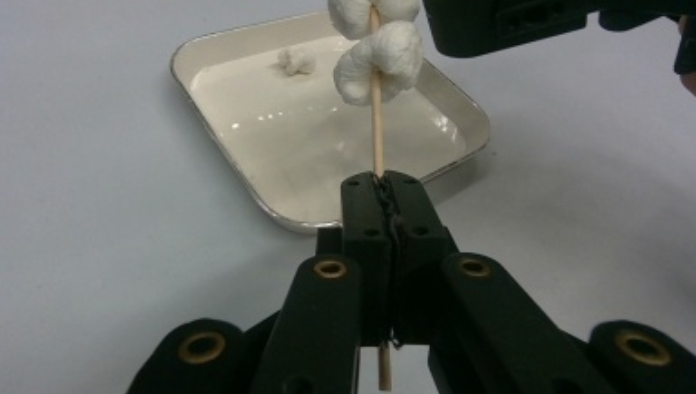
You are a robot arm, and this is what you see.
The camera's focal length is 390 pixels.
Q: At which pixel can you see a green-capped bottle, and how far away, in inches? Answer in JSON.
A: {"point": null, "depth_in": null}
Q: Please tell me whether pixel (682, 242) or pixel (247, 276) is farther from the camera. Answer in JSON.
A: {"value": "pixel (682, 242)"}
Q: Estimate how far from the lens pixel (318, 187) is. I need it in inches. A rough figure will do. Answer in JSON.
A: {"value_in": 8}
Q: What distance separates the white square tray at pixel (229, 129) from the camera (inches)? A rough figure will do. Answer in JSON.
A: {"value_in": 9}
